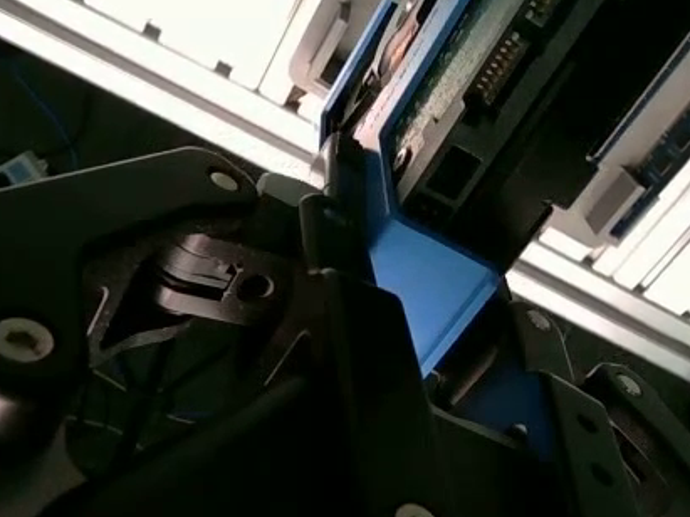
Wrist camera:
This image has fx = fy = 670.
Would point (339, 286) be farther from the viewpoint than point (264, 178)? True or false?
False

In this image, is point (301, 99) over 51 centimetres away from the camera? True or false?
False

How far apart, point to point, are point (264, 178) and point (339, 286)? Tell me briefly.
roughly 3.9 centimetres

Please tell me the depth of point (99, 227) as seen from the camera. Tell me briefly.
Roughly 8.8 centimetres from the viewpoint.

